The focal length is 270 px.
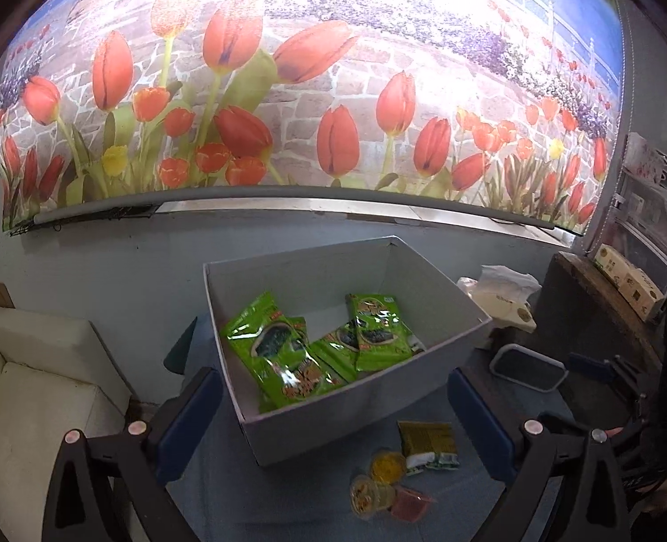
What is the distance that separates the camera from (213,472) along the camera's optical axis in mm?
202

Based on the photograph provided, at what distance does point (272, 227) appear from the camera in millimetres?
448

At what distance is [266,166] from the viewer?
0.345 m

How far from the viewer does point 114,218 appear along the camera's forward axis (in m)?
0.363

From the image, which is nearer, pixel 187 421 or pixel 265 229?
pixel 187 421

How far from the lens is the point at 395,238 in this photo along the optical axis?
1.374 feet

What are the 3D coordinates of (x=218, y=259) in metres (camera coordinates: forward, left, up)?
(0.461, 0.205, 0.022)

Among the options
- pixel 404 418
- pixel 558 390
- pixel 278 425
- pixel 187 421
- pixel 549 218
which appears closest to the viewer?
pixel 187 421

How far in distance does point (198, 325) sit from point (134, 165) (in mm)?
264

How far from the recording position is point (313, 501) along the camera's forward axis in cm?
19.5

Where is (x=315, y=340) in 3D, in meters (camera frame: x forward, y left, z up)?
(0.376, 0.026, -0.097)

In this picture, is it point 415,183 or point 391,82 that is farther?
point 415,183

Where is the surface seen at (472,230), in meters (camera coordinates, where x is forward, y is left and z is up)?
(0.507, -0.284, 0.087)

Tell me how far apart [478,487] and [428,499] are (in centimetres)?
7.8

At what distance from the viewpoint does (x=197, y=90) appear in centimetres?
27.1

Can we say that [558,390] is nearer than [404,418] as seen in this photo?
No

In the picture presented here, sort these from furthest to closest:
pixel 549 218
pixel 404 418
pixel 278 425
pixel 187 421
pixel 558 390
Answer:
pixel 549 218 → pixel 558 390 → pixel 404 418 → pixel 278 425 → pixel 187 421

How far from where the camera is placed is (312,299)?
0.407m

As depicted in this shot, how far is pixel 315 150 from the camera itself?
34.9 centimetres

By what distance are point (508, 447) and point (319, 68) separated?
39.9 cm

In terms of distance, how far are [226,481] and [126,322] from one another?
490 mm

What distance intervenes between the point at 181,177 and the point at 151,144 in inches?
2.84

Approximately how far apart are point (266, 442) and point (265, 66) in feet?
1.364
